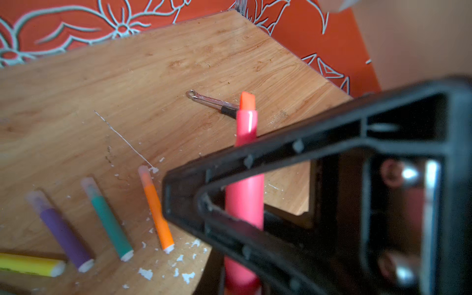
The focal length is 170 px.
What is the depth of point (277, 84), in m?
0.473
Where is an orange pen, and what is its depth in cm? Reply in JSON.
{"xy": [163, 229], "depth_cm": 24.2}
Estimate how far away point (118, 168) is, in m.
0.283
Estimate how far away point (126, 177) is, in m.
0.278
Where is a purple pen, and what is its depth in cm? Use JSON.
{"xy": [76, 251], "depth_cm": 21.3}
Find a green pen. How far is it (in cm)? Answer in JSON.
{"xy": [113, 229], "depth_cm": 23.1}
